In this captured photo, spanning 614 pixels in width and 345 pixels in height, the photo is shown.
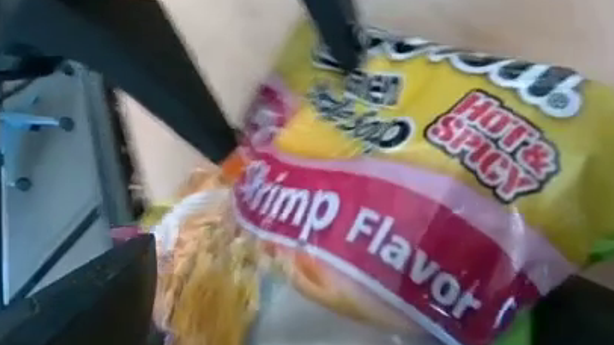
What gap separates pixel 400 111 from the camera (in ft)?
0.366

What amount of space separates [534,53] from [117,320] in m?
0.123

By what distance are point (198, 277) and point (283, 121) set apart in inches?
1.86

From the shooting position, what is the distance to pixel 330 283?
0.097 m

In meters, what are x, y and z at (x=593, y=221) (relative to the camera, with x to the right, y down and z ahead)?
(0.048, 0.008, 0.087)

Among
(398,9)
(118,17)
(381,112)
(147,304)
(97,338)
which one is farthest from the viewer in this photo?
(398,9)

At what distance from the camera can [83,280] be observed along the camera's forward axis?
2.98 inches

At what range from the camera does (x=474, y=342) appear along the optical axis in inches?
3.46

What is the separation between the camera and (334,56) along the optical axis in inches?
5.14

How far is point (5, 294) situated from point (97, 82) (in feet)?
6.889

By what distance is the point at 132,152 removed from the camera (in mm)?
254

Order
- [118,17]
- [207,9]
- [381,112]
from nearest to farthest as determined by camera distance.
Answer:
[381,112] → [118,17] → [207,9]

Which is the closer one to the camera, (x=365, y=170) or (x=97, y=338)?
(x=97, y=338)

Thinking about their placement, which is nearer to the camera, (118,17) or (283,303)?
(283,303)

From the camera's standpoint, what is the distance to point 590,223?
0.087 metres

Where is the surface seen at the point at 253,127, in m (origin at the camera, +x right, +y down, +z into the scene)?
(-0.016, -0.013, 0.145)

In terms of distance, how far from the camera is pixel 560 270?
0.084 m

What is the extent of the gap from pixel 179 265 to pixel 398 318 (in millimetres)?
64

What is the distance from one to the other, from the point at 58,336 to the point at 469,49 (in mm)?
133

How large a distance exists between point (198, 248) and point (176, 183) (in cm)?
9.8

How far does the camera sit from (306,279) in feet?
0.330

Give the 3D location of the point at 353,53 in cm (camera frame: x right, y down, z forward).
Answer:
(1.2, -3.1, 12.9)

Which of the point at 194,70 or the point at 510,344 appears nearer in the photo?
the point at 510,344
